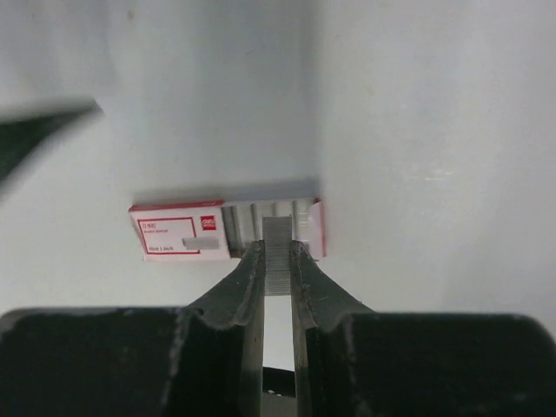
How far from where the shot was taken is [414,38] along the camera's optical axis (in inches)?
6.67

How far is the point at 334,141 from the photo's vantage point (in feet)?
0.64

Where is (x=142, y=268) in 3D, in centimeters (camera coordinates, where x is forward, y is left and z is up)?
(25.5, 10.6, -4.3)

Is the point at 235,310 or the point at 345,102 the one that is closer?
the point at 235,310

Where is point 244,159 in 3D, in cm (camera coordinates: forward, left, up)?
(20.9, 2.3, 3.2)

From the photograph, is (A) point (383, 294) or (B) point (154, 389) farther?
(A) point (383, 294)

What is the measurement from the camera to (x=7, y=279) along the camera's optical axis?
0.946ft

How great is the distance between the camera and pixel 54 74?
214mm

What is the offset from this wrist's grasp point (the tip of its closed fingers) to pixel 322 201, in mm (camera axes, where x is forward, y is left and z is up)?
(60, -26, 23)

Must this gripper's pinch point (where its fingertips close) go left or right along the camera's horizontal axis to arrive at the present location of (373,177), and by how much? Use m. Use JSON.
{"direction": "right", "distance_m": 0.055}

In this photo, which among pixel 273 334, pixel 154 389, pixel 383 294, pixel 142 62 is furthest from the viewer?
pixel 273 334

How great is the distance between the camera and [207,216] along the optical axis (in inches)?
8.48

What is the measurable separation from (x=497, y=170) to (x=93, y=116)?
24.6 cm

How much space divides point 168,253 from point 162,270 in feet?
0.09

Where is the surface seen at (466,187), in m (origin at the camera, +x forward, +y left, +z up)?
(0.190, -0.104, 0.013)

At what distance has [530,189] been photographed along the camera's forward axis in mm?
184

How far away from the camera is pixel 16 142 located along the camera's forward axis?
0.12 m

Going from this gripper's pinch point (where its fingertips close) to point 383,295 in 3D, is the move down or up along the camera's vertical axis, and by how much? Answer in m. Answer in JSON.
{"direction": "down", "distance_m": 0.039}

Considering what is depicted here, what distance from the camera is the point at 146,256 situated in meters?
0.24

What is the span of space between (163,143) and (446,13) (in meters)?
0.17

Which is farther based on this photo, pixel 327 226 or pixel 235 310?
pixel 327 226

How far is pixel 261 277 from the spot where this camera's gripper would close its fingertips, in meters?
0.04

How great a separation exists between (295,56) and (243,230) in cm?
10.7

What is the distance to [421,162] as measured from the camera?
0.623 ft

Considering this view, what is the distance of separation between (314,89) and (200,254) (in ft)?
0.41

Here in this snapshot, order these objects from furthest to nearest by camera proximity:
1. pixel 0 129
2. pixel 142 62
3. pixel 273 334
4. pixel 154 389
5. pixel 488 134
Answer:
1. pixel 273 334
2. pixel 142 62
3. pixel 488 134
4. pixel 0 129
5. pixel 154 389

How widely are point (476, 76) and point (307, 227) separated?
0.401ft
